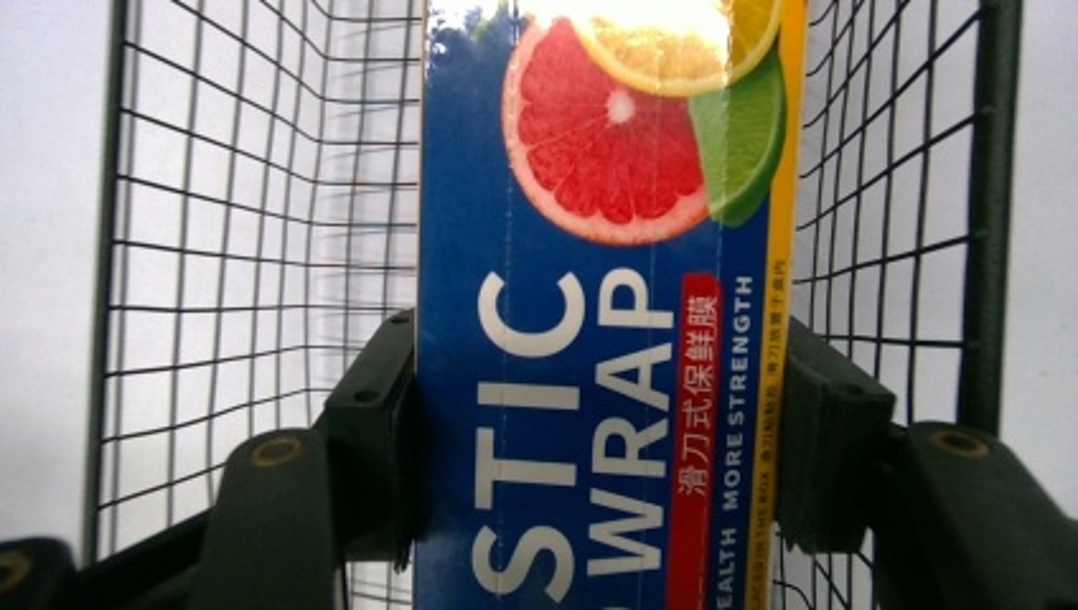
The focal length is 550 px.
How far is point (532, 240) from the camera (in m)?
0.07
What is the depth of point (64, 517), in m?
0.21
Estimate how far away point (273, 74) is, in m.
0.19
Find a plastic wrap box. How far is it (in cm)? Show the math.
Position in the image: (598, 316)
Edges: (421, 300), (784, 309)
Apparent size = √((784 - 421)² + (309 - 300)²) = 363 px
Real size ≈ 4.4 cm
Depth = focal length · real size / apparent size = 550 · 4.4 / 363 = 6.7 cm
